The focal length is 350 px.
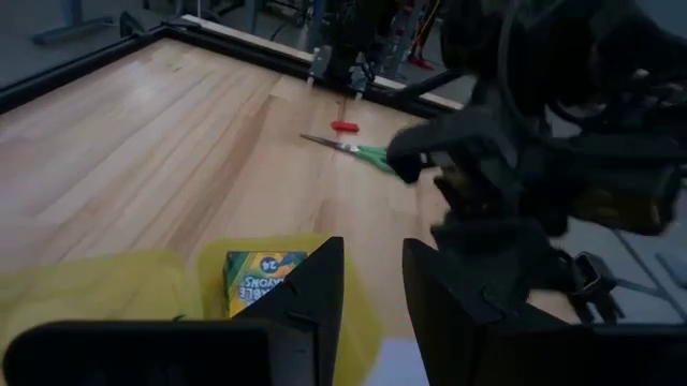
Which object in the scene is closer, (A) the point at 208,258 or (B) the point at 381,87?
(A) the point at 208,258

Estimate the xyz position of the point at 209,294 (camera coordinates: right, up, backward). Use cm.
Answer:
(-11.6, -8.4, -29.7)

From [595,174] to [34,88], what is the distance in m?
0.588

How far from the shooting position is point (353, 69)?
0.734 metres

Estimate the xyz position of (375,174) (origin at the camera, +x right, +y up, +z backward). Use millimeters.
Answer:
(45, 34, -531)

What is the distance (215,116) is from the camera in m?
0.524

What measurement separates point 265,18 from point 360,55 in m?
3.053

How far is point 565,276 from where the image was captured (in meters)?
0.225

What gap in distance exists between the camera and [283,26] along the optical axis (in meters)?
3.294

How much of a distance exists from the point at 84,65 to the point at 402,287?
1.771 feet

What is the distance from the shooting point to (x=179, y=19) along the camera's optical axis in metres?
0.749

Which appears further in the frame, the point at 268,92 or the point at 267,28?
the point at 267,28

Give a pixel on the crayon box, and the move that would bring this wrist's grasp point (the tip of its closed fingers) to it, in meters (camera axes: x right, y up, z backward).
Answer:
(254,281), offset (-0.084, -0.050, -0.174)

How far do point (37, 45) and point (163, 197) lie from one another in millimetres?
2559

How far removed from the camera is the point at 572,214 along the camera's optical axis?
21.0cm

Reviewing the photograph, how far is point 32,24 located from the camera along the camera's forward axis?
2264mm

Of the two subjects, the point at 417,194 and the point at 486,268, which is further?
the point at 417,194

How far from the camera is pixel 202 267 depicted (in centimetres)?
31.6
